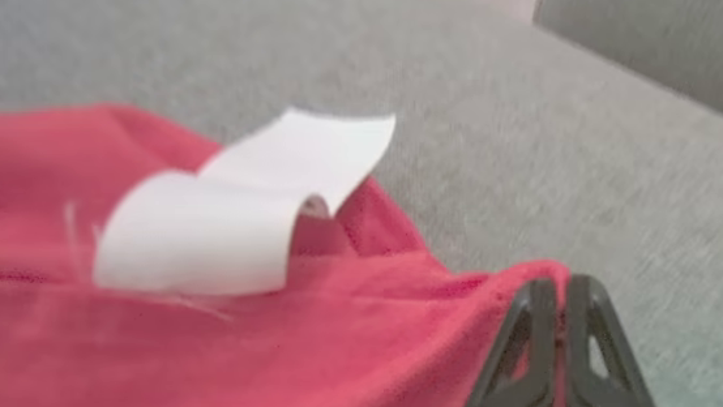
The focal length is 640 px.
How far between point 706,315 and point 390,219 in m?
0.074

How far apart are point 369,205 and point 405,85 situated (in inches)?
1.75

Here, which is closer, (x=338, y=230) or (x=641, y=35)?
(x=338, y=230)

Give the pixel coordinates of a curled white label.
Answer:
(236, 214)

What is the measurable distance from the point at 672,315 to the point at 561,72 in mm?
87

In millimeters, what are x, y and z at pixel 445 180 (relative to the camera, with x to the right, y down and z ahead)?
(20, -6, 158)

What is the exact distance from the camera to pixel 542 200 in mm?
149

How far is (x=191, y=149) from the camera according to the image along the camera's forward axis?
0.173 metres

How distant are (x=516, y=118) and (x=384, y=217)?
0.152ft

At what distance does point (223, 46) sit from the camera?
0.205 metres

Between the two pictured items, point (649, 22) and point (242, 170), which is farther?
point (649, 22)

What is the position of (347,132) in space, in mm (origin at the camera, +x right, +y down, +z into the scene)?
(-3, -17, 168)

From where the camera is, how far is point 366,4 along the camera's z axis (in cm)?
21.5

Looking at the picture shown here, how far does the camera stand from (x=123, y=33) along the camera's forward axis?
214 millimetres

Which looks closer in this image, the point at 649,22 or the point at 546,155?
the point at 546,155

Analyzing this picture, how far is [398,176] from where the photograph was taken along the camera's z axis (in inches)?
6.37

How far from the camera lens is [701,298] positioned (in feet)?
0.399

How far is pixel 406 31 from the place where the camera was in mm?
203
